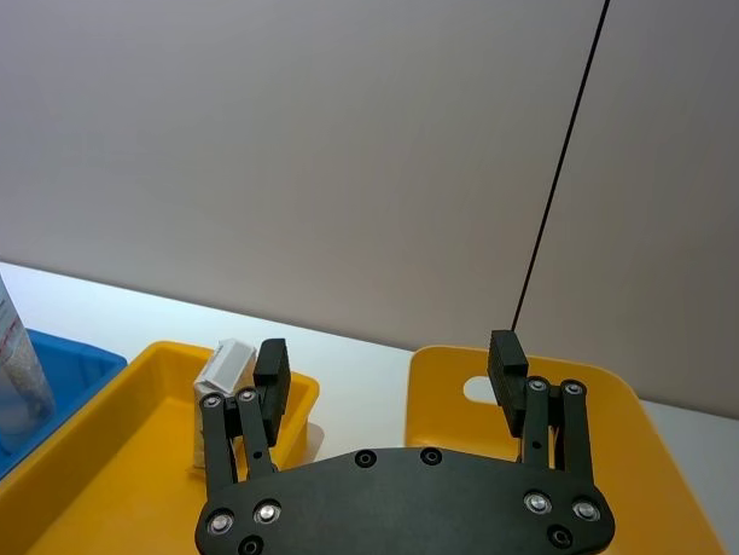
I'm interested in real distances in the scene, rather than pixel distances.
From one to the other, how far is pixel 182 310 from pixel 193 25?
1.113 feet

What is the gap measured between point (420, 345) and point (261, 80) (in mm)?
370

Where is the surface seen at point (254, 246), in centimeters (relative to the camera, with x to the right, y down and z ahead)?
(-14.5, -3.9, 59.6)

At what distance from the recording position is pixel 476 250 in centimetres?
54.9

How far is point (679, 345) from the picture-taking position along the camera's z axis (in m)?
0.555

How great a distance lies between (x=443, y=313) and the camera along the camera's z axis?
0.597 metres

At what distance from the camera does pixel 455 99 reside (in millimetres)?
472

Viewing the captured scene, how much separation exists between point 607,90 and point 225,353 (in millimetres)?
426

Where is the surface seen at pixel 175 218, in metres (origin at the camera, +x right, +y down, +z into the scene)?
(-0.244, -0.074, 0.596)

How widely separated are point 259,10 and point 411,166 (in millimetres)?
215

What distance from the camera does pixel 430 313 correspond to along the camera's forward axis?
60.0 centimetres

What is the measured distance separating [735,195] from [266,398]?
0.511 m

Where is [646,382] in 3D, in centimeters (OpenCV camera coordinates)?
(35.0, 13.3, 59.4)

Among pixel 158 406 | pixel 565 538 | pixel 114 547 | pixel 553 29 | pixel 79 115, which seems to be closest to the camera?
pixel 565 538

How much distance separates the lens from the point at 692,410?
0.599 meters

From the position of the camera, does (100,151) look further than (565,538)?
Yes

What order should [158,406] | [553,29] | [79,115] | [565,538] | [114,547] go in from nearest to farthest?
1. [565,538]
2. [114,547]
3. [553,29]
4. [158,406]
5. [79,115]

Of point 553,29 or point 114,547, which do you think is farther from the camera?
point 553,29

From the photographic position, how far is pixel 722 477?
512 millimetres

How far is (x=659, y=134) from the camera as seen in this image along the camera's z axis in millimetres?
451

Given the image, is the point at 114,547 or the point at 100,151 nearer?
the point at 114,547

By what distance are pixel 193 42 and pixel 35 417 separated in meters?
0.387

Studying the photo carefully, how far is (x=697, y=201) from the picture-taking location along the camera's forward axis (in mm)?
472
